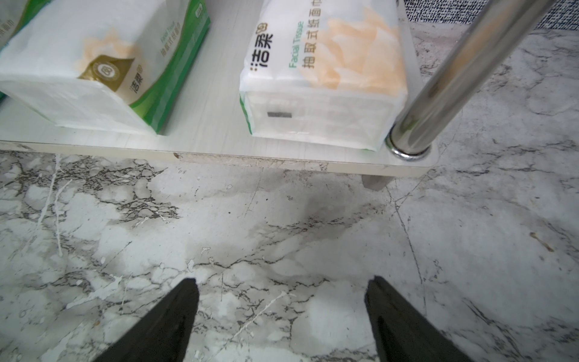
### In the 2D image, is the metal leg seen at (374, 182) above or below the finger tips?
Above

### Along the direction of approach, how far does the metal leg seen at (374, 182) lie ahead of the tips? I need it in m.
0.104 meters

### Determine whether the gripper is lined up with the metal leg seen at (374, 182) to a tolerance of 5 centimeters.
No

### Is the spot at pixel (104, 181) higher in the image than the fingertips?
Yes

